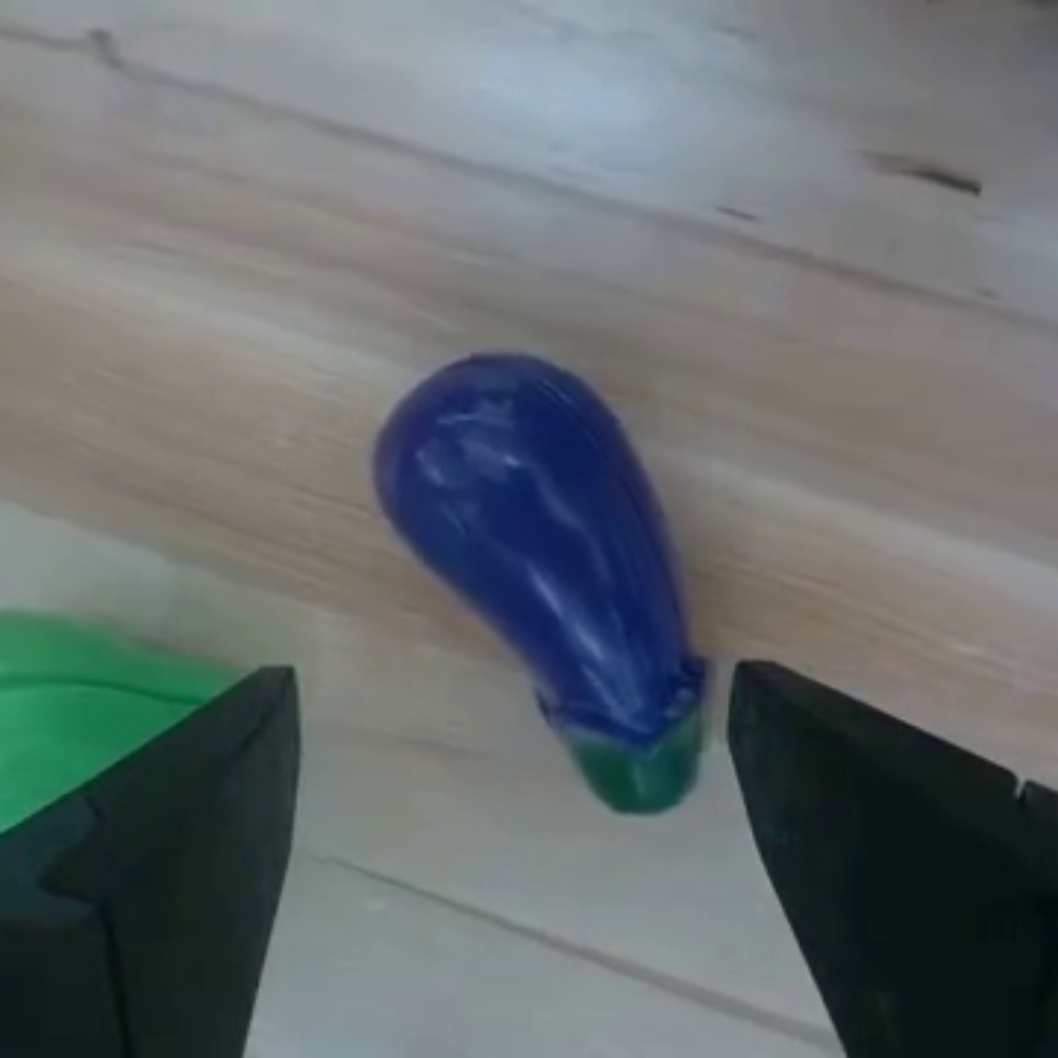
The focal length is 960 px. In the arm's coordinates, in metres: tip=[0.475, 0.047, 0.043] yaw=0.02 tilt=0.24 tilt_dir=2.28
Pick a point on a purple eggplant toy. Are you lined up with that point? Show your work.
Purple eggplant toy: pixel (518, 501)
Spot straight below the gripper: (528, 639)
Offset right in the picture ~ -0.002 m
Offset up in the picture ~ 0.020 m
Picture right, in the arm's axes = (cos(yaw), sin(yaw)) = (cos(0.02), sin(0.02)) = (1.000, 0.020)
Picture up, in the arm's axes = (-sin(yaw), cos(yaw)) = (-0.020, 1.000)
Move = offset right * picture right + offset up * picture up = -0.002 * (1.000, 0.020) + 0.020 * (-0.020, 1.000) = (-0.002, 0.020) m
Target = tip + move = (0.475, 0.047) + (-0.002, 0.020) = (0.473, 0.067) m
Distance to move = sqrt((-0.002)**2 + 0.020**2) = 0.02010 m
Lined up (within 0.02 m)? 0.02010 >= 0.02, so no
